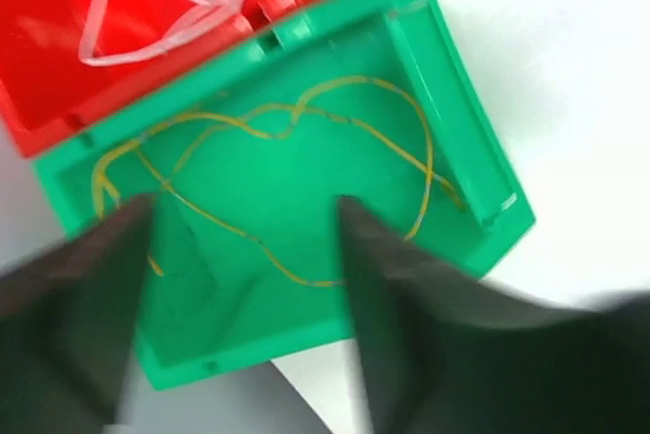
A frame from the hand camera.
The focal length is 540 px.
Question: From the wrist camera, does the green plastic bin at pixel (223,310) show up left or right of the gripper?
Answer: left

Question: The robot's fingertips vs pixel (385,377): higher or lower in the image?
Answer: higher

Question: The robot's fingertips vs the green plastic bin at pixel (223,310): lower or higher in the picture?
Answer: higher

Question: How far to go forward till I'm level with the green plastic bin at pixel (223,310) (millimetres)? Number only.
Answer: 27

